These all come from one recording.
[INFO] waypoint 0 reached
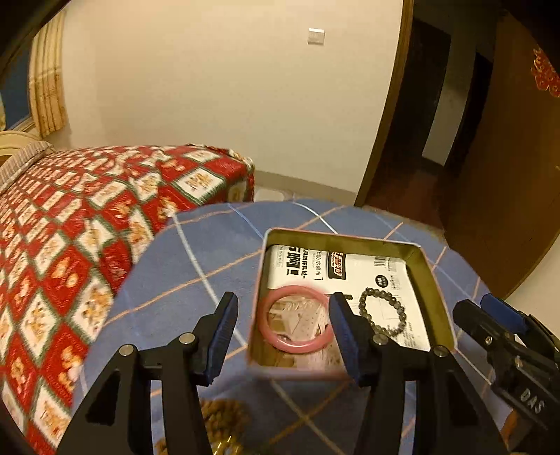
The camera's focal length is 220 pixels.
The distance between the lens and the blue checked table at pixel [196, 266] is 234 mm.
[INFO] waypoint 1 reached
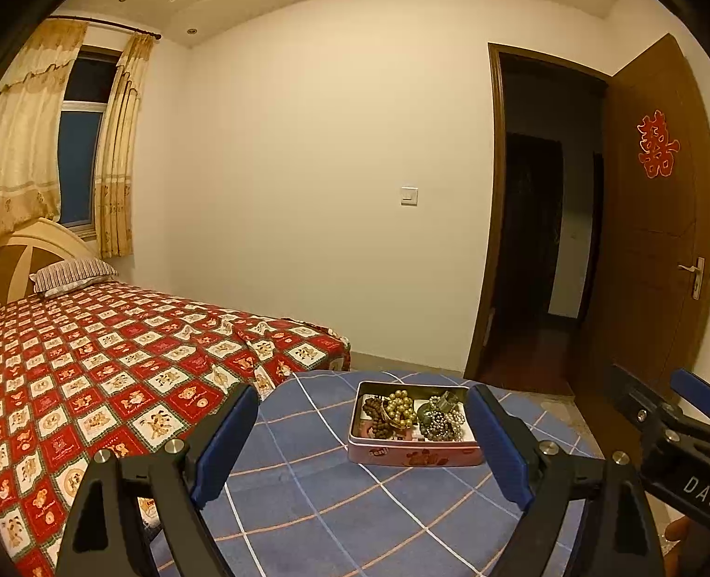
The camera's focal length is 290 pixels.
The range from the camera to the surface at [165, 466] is 57 mm.
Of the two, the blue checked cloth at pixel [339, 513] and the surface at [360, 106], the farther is the surface at [360, 106].
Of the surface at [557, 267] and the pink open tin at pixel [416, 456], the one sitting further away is the surface at [557, 267].
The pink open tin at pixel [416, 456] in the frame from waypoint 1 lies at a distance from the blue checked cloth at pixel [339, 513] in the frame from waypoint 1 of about 130 mm.
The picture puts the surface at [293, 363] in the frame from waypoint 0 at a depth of 177 mm.
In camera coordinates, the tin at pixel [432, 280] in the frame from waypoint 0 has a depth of 204 mm.
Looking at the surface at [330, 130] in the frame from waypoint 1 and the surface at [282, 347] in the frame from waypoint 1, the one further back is the surface at [330, 130] in the frame from waypoint 1.
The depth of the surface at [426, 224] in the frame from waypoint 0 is 1429 mm.
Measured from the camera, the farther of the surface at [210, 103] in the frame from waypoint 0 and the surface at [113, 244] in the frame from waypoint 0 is the surface at [210, 103] in the frame from waypoint 0.
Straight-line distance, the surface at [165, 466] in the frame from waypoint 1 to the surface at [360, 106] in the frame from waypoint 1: 1759 mm.
